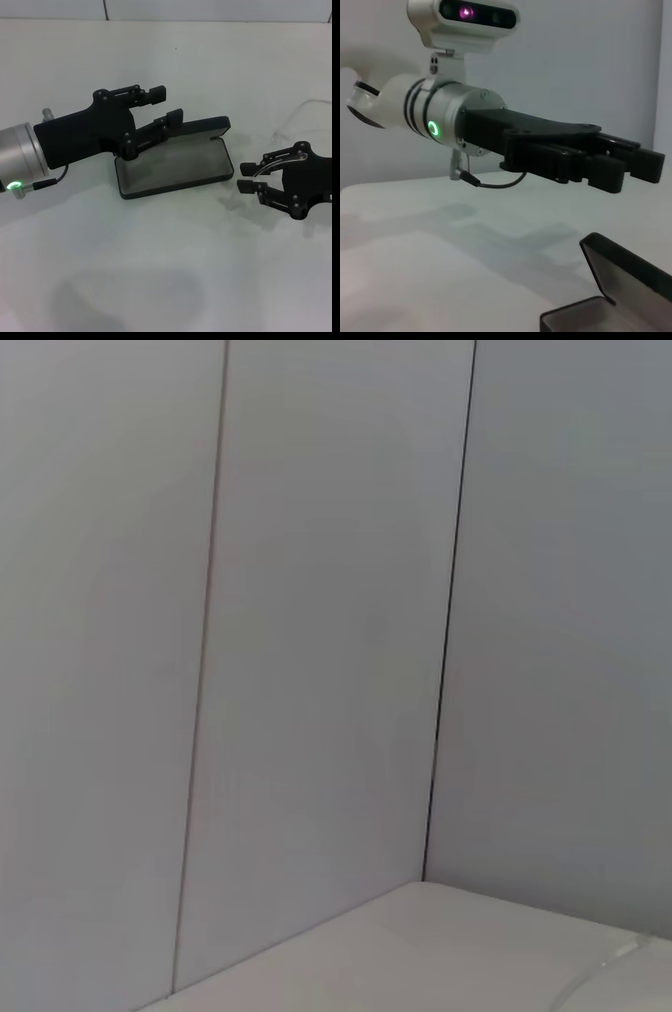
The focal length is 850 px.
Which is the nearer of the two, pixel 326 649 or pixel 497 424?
pixel 326 649

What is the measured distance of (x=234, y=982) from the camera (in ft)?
1.924

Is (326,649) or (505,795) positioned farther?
(505,795)

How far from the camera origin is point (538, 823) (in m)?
0.834

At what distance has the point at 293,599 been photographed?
2.062 ft

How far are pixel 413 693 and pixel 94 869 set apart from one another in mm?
406

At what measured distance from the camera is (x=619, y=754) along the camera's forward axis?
0.799 metres

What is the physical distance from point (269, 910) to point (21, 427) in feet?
1.277

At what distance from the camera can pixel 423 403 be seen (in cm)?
77.6

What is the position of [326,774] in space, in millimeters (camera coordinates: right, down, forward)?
(-7, 81, 698)

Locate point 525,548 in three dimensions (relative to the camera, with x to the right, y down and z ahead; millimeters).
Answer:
(188, -127, 839)

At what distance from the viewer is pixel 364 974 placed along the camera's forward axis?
618 mm

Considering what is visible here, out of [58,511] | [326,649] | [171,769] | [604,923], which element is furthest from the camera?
[604,923]

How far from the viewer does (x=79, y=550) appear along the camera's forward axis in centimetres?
45.4

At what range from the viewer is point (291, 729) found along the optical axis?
64.6 cm

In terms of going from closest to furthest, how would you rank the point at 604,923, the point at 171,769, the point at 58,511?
the point at 58,511 → the point at 171,769 → the point at 604,923

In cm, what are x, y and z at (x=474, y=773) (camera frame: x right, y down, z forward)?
(14.1, 9.9, 86.4)

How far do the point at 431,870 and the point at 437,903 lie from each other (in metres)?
0.077

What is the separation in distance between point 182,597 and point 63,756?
123mm

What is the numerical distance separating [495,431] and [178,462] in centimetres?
44.1

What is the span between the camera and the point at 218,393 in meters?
0.536

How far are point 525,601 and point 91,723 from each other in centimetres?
49.7

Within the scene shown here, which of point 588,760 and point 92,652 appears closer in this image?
point 92,652
